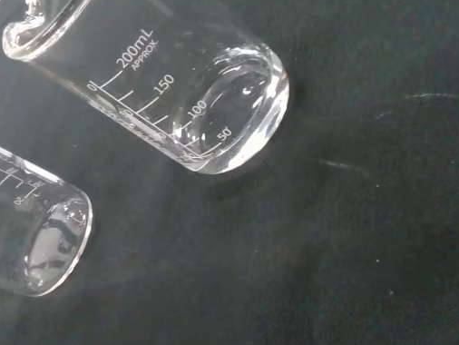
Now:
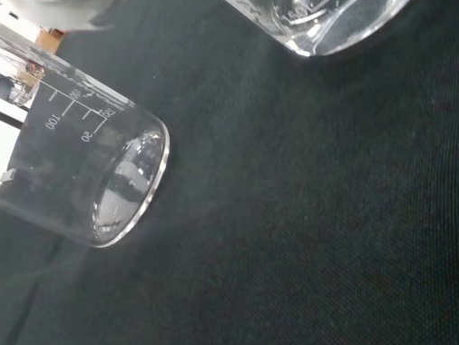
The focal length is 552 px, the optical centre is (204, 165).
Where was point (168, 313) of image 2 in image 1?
out of view
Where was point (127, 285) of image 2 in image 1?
[62, 331]
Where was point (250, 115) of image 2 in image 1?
[157, 206]
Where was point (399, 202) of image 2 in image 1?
[248, 294]
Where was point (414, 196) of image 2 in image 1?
[256, 291]
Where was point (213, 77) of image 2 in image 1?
[127, 163]
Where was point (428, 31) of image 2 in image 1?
[269, 177]
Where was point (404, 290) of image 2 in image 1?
out of view
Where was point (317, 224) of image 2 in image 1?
[201, 301]
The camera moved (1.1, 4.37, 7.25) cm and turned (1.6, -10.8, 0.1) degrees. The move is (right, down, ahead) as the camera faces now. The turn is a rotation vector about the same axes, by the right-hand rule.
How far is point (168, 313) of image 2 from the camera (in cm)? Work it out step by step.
Match in image 1: out of view, so can't triangulate
Depth by eye ≈ 17.0 cm
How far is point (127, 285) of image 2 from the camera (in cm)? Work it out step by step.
Match in image 1: (62, 331)
Lens distortion: small
Corrected for the turn = (62, 331) rotated by (-1.6, 10.8, -0.1) degrees = (169, 343)
Parallax in y = 343 − 285 = 58 px
Pixels from centre = 343 − 165 = 178 px
Depth = (focal length × move down − pixels from centre × move ahead) ÷ parallax = (552 × 4.37 − 178 × 7.25) ÷ 58 = (2412.24 − 1290.5) ÷ 58 = 1121.74 ÷ 58 = 19.3 cm
